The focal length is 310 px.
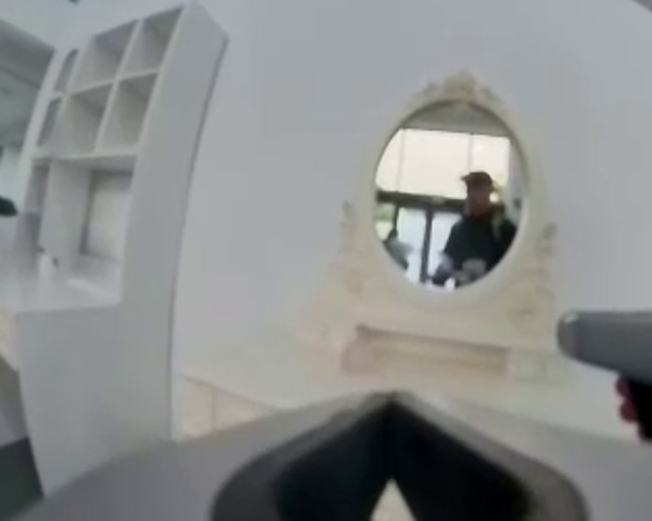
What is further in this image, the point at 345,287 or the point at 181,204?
the point at 181,204

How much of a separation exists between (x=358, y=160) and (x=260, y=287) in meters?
0.510

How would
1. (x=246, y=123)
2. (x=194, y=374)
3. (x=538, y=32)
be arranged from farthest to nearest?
(x=246, y=123), (x=538, y=32), (x=194, y=374)

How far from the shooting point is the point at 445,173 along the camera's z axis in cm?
82.7

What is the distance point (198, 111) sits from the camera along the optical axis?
114.0 cm

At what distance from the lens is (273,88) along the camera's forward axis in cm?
105.3

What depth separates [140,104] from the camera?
1.127m

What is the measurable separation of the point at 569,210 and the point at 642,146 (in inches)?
13.77

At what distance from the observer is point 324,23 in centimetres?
98.6

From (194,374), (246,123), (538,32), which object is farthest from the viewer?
(246,123)

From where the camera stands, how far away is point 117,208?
1.335 metres

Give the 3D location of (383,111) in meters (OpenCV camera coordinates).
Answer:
(0.165, -0.461, 0.888)

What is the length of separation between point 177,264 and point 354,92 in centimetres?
89.6

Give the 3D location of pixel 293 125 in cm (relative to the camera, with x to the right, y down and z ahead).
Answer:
(-11.8, -45.1, 100.7)

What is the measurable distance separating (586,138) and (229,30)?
1.435 meters

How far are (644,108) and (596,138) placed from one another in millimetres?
237

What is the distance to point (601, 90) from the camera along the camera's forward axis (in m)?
0.651

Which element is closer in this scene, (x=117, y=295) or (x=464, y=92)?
(x=464, y=92)

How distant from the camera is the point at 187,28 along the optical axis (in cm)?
97.4

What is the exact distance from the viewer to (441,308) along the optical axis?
0.805 m

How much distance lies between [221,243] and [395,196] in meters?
0.628

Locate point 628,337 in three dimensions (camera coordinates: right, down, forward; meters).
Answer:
(0.124, 0.035, 0.093)

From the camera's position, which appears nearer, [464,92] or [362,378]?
[362,378]
